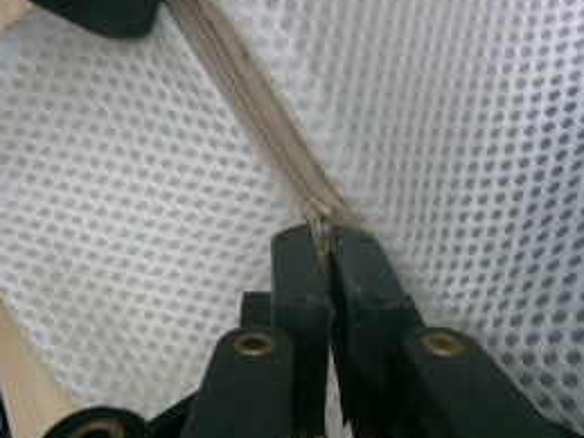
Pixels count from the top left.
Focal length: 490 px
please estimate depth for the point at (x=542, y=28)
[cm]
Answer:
about 13.1 cm
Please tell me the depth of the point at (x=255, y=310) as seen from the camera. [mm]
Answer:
about 86 mm
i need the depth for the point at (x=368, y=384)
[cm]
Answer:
about 7.6 cm
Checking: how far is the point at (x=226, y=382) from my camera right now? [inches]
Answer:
about 2.4 in
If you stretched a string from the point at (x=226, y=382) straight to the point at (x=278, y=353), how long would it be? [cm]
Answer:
about 0.9 cm
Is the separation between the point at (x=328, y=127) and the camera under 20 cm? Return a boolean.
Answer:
true
